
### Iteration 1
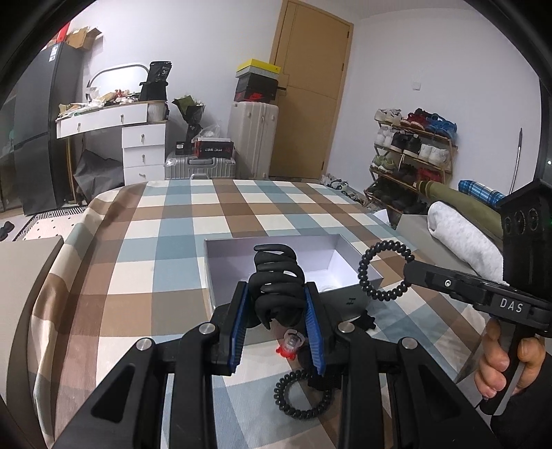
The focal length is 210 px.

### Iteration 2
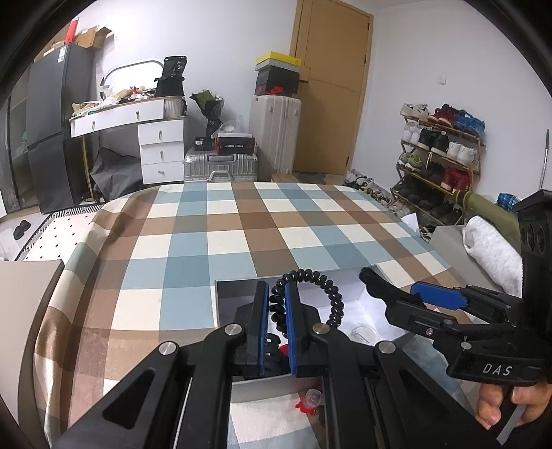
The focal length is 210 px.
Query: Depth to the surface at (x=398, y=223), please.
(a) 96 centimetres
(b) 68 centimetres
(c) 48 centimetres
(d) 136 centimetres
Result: c
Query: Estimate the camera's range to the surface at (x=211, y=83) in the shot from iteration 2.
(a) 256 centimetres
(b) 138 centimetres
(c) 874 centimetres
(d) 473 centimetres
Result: b
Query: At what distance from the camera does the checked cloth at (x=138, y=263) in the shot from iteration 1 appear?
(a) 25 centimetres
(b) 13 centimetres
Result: a
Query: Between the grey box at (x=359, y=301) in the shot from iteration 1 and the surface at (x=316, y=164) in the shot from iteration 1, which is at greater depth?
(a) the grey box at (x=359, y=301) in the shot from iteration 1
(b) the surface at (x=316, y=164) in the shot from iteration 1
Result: b
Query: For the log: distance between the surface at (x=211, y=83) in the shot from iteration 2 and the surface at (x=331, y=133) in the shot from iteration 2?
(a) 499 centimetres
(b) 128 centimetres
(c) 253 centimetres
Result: b
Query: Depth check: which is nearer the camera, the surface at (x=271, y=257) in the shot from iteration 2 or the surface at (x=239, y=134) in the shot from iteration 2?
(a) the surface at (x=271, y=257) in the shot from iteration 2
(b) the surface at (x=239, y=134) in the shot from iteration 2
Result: a
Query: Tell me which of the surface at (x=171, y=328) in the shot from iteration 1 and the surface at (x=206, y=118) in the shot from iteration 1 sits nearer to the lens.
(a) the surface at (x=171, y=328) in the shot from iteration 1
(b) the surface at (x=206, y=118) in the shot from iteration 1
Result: a
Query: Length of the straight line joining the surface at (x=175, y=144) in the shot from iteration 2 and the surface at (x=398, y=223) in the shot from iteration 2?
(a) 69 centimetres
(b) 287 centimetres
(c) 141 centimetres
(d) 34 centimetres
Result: c
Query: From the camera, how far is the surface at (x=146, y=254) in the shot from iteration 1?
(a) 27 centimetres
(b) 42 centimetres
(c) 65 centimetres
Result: a
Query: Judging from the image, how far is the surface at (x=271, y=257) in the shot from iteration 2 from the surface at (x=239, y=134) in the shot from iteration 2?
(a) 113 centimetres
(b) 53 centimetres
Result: a
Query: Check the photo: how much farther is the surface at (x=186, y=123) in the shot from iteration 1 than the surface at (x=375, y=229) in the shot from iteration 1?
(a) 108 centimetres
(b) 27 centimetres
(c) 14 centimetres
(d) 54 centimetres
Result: a
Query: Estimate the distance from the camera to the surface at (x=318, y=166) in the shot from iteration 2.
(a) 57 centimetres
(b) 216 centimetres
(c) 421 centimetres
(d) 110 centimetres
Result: b
